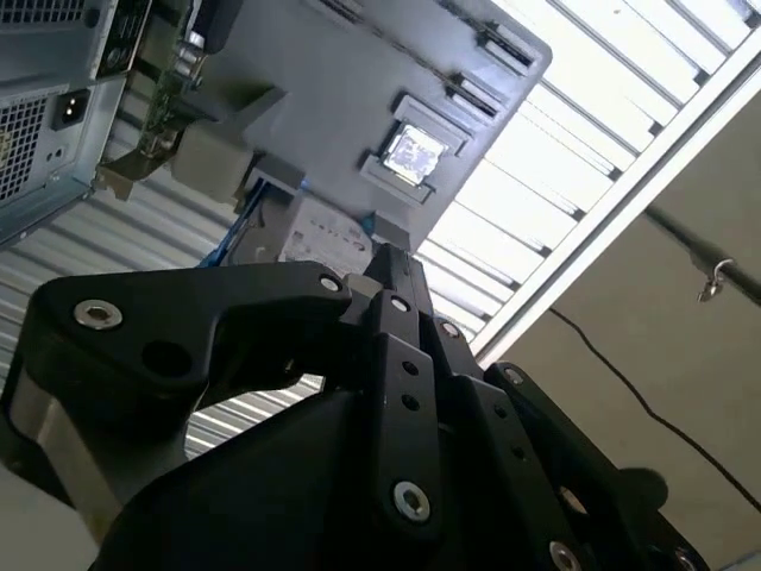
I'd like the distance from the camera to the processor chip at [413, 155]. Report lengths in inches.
The camera is 13.0 inches from the processor chip at [413, 155].
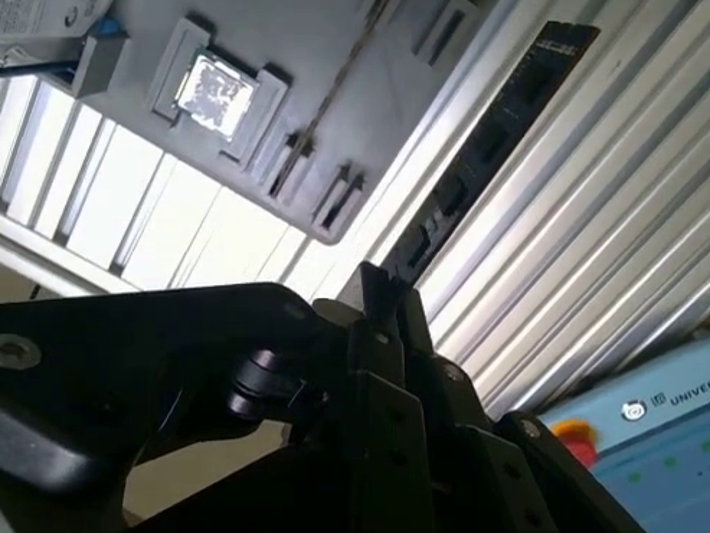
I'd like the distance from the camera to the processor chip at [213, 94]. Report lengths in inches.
The camera is 12.2 inches from the processor chip at [213, 94].
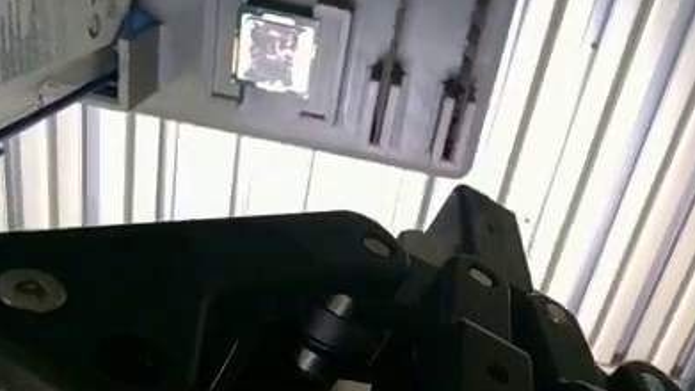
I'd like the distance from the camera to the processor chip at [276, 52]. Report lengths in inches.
The camera is 12.7 inches from the processor chip at [276, 52].
